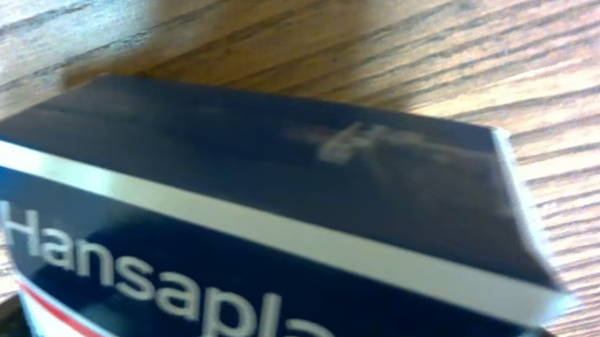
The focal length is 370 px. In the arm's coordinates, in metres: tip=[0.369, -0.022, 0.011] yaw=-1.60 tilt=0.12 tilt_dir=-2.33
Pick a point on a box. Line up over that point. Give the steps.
Box: pixel (240, 224)
Where the gripper would land: (240, 243)
Gap right in the image ~ -0.002 m
Gap up in the image ~ 0.045 m
Image right, in the arm's axes = (cos(yaw), sin(yaw)) = (cos(-1.60), sin(-1.60)) = (-0.029, -1.000)
Image up, in the arm's axes = (-sin(yaw), cos(yaw)) = (1.000, -0.029)
Move = gap right * image right + gap up * image up = -0.002 * (-0.029, -1.000) + 0.045 * (1.000, -0.029) = (0.045, 0.001) m
Target = tip + move = (0.369, -0.022) + (0.045, 0.001) = (0.414, -0.021) m
Distance to move = sqrt(0.045**2 + 0.001**2) = 0.045 m
Lined up before moving (within 0.02 m)? 0.045 >= 0.02, so no
